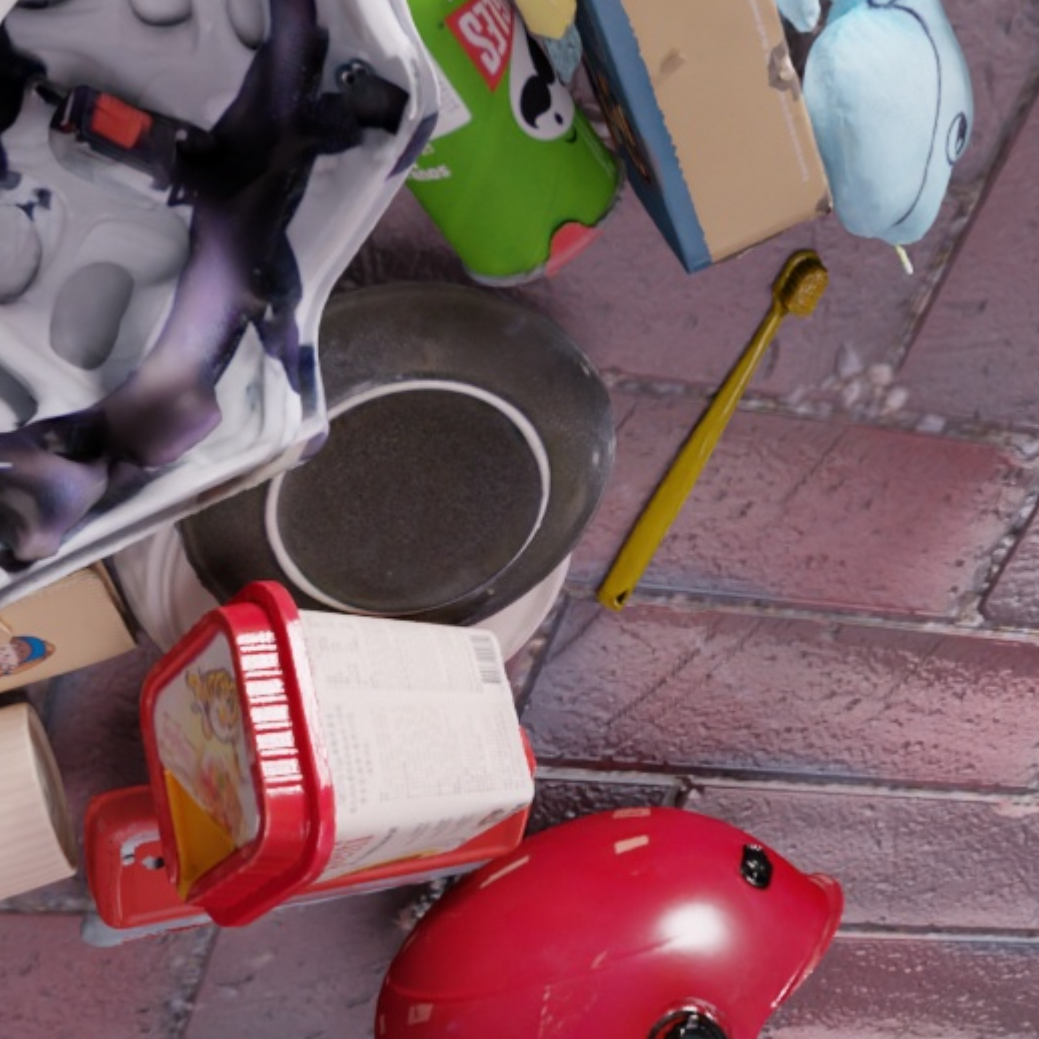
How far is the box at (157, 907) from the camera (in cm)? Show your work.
Opposite edges: (90, 896), (528, 807)
True span ≈ 20.4 cm
Span in pixels = √((528 − 90)² + (896 − 807)²) = 447 px
Focal length ≈ 1840 px
Distance = focal length × true span / span in pixels = 1840 × 20.4 / 447 = 84.0 cm
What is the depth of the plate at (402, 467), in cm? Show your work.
Opposite edges: (182, 522), (589, 522)
True span ≈ 15.9 cm
Span in pixels = 589 − 182 = 407 px
Distance = focal length × true span / span in pixels = 1840 × 15.9 / 407 = 71.9 cm
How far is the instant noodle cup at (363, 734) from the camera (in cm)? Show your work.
Opposite edges: (144, 753), (527, 756)
True span ≈ 15.1 cm
Span in pixels = √((527 − 144)² + (756 − 753)²) = 383 px
Distance = focal length × true span / span in pixels = 1840 × 15.1 / 383 = 72.5 cm
